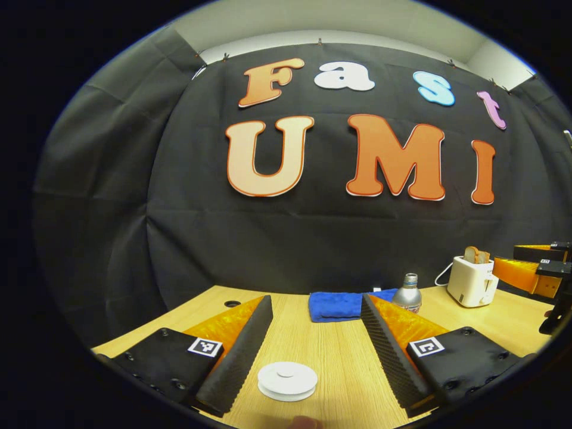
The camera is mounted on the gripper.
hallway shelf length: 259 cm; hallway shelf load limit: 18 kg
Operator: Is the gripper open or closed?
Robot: The gripper is open, with a wide gap between its fingers.
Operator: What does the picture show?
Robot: A gripper with two fingers reaches over a wooden table holding a round white object, a blue cloth, a silver container and a white toaster with bread, in front of a black curtain with letters spelling "Fast UMI".
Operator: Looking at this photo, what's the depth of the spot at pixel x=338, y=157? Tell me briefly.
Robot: Approximately 0.571 m.
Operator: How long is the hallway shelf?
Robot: 259 cm
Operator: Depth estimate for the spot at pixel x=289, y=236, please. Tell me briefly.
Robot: The spot at pixel x=289, y=236 sits about 0.621 m away.
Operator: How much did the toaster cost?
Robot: I can't tell the toaster's price from the photo.
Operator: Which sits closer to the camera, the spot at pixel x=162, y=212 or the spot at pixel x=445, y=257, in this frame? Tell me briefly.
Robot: Should be the spot at pixel x=445, y=257.
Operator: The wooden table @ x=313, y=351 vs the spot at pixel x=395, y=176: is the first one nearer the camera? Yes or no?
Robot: Yes.
